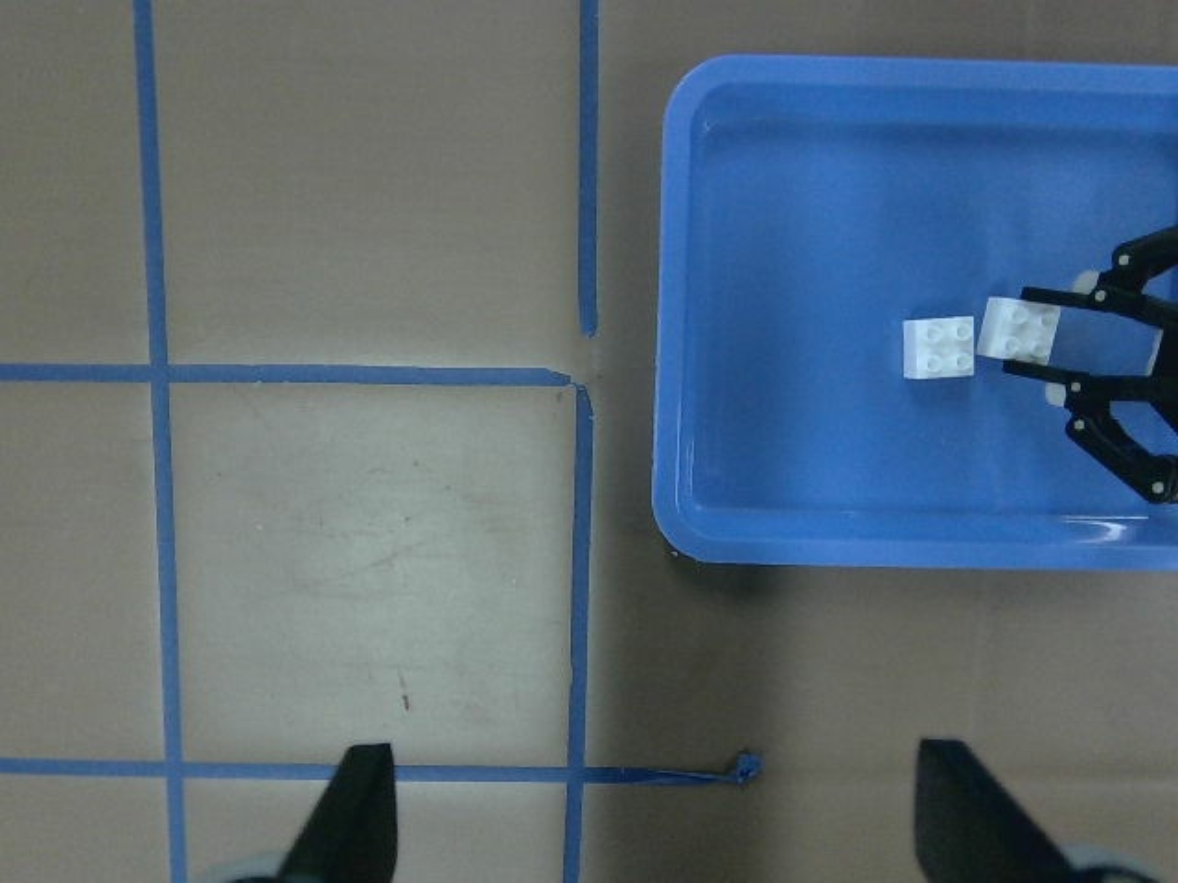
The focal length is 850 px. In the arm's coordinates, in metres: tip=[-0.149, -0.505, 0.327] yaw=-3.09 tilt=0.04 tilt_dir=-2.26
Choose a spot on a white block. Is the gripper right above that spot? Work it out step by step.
White block: at (939, 344)
Where the gripper would land: (604, 495)
Offset right in the image ≈ 0.183 m
Offset up in the image ≈ 0.082 m
Image right, in the arm's axes = (cos(yaw), sin(yaw)) = (cos(-3.09), sin(-3.09)) = (-0.999, -0.052)
Image up, in the arm's axes = (-sin(yaw), cos(yaw)) = (0.052, -0.999)
Move = offset right * image right + offset up * image up = 0.183 * (-0.999, -0.052) + 0.082 * (0.052, -0.999) = (-0.179, -0.091) m
Target = tip + move = (-0.149, -0.505) + (-0.179, -0.091) = (-0.328, -0.596) m
Distance to move = sqrt((-0.179)^2 + (-0.091)^2) = 0.201 m
Lined up (within 0.02 m)? 0.201 >= 0.02, so no
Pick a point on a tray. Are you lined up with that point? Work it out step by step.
Tray: at (849, 197)
Where the gripper would land: (604, 495)
Offset right in the image ≈ 0.140 m
Offset up in the image ≈ 0.165 m
Image right, in the arm's axes = (cos(yaw), sin(yaw)) = (cos(-3.09), sin(-3.09)) = (-0.999, -0.052)
Image up, in the arm's axes = (-sin(yaw), cos(yaw)) = (0.052, -0.999)
Move = offset right * image right + offset up * image up = 0.140 * (-0.999, -0.052) + 0.165 * (0.052, -0.999) = (-0.131, -0.172) m
Target = tip + move = (-0.149, -0.505) + (-0.131, -0.172) = (-0.280, -0.677) m
Distance to move = sqrt((-0.131)^2 + (-0.172)^2) = 0.216 m
Lined up (within 0.02 m)? 0.216 >= 0.02, so no
